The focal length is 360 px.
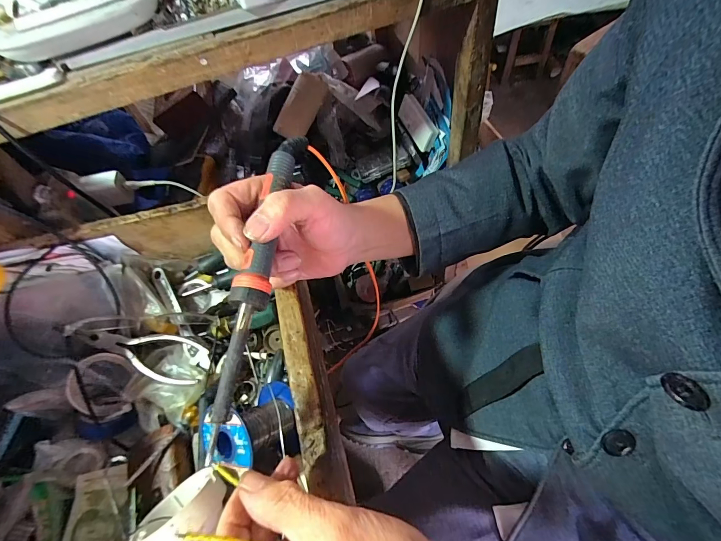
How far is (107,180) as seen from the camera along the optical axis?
46.1 cm

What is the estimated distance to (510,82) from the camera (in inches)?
59.77

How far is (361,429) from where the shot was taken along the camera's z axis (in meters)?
0.85

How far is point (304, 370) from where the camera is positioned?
0.28 m

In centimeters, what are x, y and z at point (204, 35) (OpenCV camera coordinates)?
(-15.9, -24.0, 37.1)

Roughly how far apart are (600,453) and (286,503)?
0.23 meters

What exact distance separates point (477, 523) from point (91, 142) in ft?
2.56

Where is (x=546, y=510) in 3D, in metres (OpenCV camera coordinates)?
(0.175, 0.226, 0.342)

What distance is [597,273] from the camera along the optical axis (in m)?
0.24

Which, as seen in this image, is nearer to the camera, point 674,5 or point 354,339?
point 674,5

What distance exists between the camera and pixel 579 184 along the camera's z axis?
323 mm

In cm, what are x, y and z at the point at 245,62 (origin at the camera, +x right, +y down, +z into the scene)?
(-12.4, -22.4, 39.2)

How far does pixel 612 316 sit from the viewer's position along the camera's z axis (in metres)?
0.23

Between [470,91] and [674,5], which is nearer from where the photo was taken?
[674,5]

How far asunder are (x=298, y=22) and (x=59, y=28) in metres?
0.22

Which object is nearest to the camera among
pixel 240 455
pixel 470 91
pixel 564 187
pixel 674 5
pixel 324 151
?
pixel 674 5

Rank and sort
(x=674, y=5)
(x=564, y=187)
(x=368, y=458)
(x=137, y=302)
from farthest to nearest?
1. (x=368, y=458)
2. (x=137, y=302)
3. (x=564, y=187)
4. (x=674, y=5)

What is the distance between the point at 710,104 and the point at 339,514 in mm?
261

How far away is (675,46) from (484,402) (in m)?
0.34

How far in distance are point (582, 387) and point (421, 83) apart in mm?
614

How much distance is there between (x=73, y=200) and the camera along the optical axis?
0.45 m

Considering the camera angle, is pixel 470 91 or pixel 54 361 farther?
pixel 470 91

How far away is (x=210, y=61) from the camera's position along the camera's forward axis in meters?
0.38
